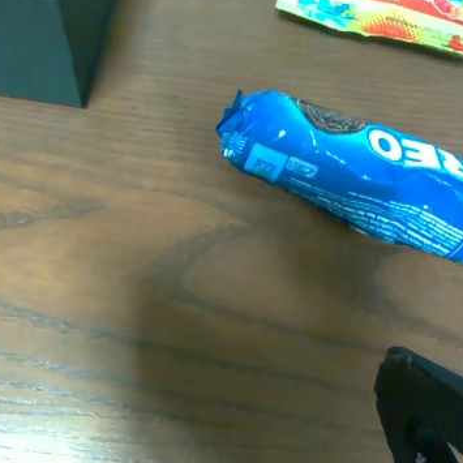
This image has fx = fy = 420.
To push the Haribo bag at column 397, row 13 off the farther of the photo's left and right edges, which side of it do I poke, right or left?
right
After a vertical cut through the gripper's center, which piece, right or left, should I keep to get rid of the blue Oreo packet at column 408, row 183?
left
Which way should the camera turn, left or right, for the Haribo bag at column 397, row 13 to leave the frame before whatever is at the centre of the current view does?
left
